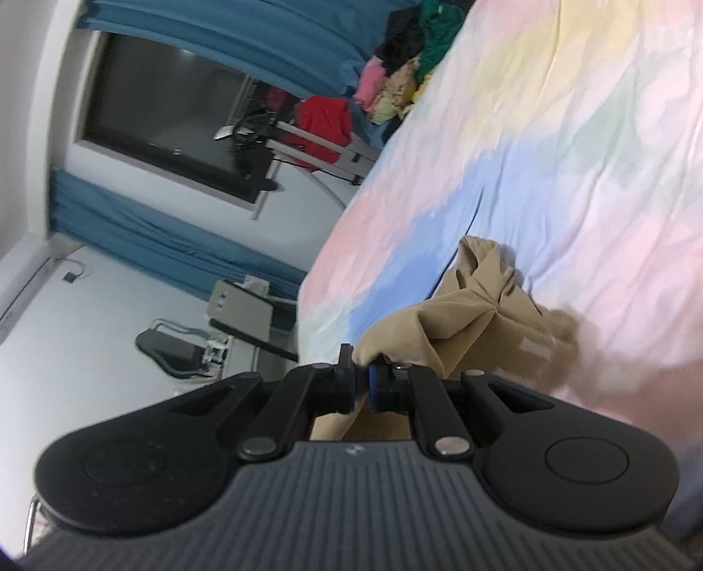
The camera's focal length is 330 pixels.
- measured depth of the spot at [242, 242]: 2.1 m
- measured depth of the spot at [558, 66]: 0.3 m
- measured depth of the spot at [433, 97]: 0.6 m
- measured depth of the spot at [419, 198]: 0.6 m
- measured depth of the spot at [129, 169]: 1.7 m
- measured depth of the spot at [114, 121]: 1.6 m
